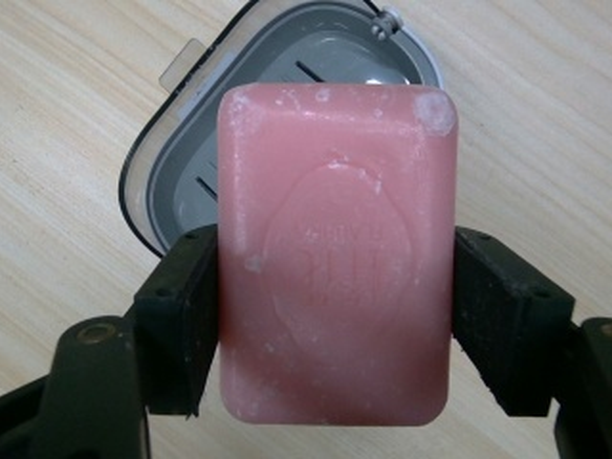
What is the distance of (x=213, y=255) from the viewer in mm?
88

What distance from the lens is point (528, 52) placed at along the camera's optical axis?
19.9 cm

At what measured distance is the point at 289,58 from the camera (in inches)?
7.62

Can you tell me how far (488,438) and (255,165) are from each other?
0.689ft

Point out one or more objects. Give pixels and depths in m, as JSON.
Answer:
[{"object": "grey soap dish", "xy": [180, 180], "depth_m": 0.186}, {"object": "pink soap bar", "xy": [335, 253], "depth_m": 0.085}]

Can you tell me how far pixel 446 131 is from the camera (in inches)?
3.28

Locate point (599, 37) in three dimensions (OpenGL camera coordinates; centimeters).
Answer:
(13.8, 9.0, -19.7)

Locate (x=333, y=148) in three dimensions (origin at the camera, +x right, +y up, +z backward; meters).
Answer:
(0.005, 0.016, -0.083)

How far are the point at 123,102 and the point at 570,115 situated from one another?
8.78 inches

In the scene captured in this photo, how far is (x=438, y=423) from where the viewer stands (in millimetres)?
217

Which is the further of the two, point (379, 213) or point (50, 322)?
point (50, 322)

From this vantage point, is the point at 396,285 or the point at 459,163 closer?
the point at 396,285

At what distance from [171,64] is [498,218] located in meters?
0.182

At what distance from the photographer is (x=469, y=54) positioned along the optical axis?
0.658ft

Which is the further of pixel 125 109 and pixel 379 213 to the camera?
pixel 125 109

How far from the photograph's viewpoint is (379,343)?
87mm

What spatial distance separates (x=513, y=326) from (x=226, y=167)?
6.1cm

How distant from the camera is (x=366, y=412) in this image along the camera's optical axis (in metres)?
0.089
